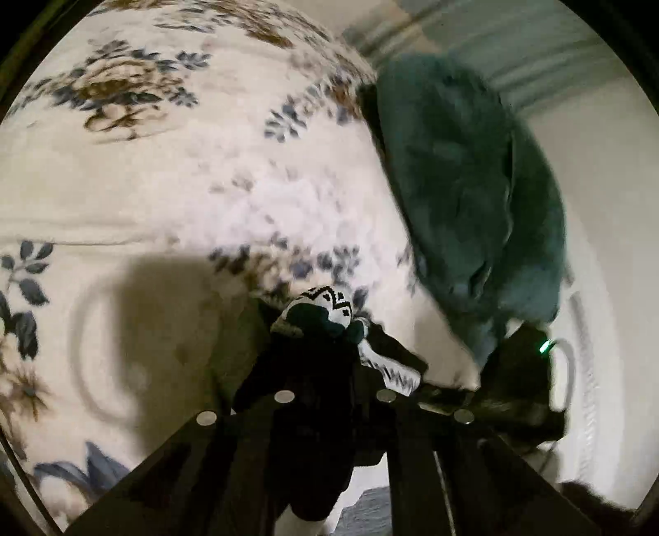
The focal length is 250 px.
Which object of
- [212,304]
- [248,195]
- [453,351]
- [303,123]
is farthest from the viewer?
[453,351]

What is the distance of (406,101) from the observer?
359 millimetres

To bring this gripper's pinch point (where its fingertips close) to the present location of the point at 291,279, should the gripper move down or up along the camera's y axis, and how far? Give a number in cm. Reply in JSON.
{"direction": "up", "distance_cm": 3.4}

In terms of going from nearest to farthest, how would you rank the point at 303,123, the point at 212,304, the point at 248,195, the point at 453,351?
the point at 212,304 → the point at 248,195 → the point at 303,123 → the point at 453,351

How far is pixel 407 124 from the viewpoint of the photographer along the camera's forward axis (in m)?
0.36

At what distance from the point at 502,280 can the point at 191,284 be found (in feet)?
1.86

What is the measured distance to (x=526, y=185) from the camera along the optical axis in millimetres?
459

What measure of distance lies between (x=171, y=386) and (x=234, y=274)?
9.7cm

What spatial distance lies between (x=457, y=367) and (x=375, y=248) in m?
0.28

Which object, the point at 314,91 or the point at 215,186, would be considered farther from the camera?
the point at 314,91

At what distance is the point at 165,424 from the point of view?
0.11 meters

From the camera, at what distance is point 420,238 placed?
0.39 meters

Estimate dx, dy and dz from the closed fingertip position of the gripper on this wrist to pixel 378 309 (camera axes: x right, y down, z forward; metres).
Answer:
(0.054, 0.001, 0.164)

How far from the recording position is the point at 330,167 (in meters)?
0.31

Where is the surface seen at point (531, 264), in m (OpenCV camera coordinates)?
(0.485, -0.034, 0.474)

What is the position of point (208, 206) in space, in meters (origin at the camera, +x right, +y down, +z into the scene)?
(-0.100, -0.058, 0.181)

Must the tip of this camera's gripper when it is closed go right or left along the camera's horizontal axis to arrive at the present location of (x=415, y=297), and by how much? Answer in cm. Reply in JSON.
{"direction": "right", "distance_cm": 12.5}

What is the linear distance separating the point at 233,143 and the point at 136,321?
0.19 metres

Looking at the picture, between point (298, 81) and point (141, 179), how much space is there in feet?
1.04

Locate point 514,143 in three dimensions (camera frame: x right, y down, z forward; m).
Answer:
(0.467, -0.347, 0.455)

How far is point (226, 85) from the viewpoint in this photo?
0.22 m

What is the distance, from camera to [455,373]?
1.298 feet

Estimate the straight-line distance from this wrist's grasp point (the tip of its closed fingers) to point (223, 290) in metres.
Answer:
0.10

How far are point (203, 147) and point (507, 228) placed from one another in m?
0.55

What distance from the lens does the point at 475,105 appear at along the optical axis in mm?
399

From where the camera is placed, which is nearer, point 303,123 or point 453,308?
point 303,123

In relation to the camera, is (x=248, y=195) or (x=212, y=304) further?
(x=248, y=195)
